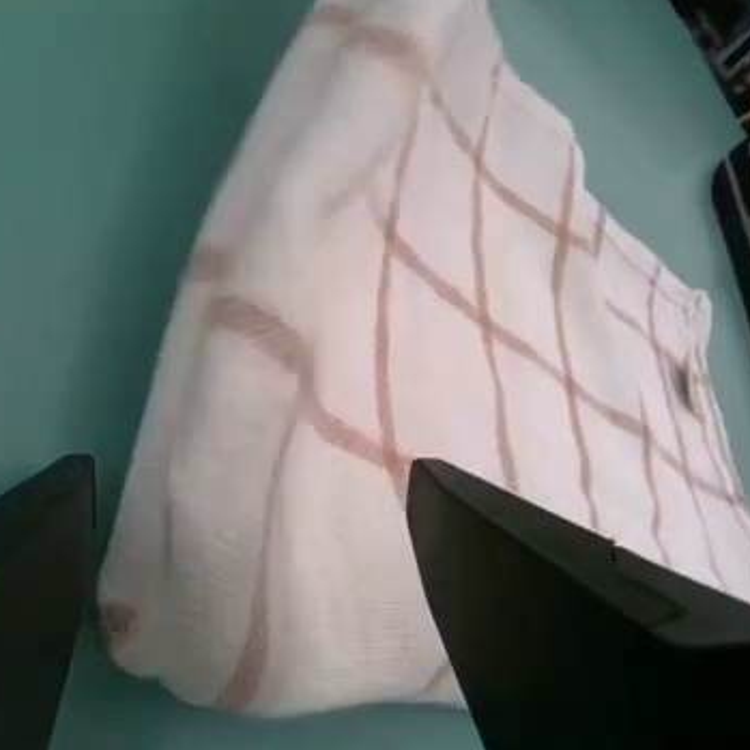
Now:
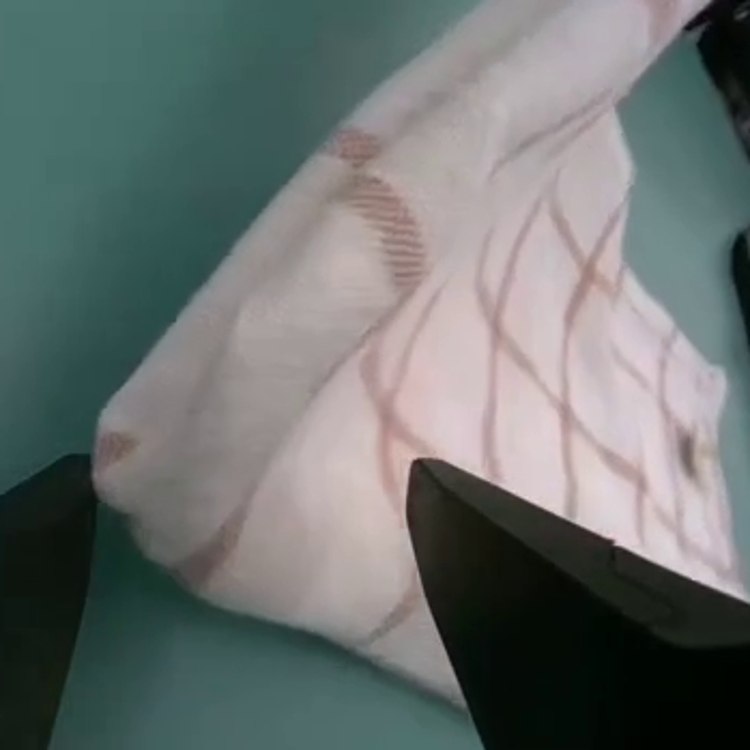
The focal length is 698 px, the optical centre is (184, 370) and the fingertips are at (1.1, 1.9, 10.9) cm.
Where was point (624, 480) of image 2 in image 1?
[629, 434]
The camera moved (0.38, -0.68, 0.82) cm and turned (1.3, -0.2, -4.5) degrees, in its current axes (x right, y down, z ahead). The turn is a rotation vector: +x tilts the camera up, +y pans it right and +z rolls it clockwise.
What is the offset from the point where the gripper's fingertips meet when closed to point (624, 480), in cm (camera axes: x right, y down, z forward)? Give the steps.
In image 1: (629, 434)
Lens distortion: small
Corrected for the turn = (629, 434) rotated by (-1.3, 0.2, 4.5) degrees = (627, 485)
Parallax in y = 485 - 480 = 5 px, too small to triangulate
Depth ~ 25.2 cm
Right of the camera ~ 16.1 cm
Down from the camera ~ 4.0 cm
Offset = (right, down, depth) - fingertips = (16.1, 4.0, 25.2) - (1.1, 1.9, 10.9) = (15.0, 2.1, 14.3) cm
Would closing now pinch that exact spot? no
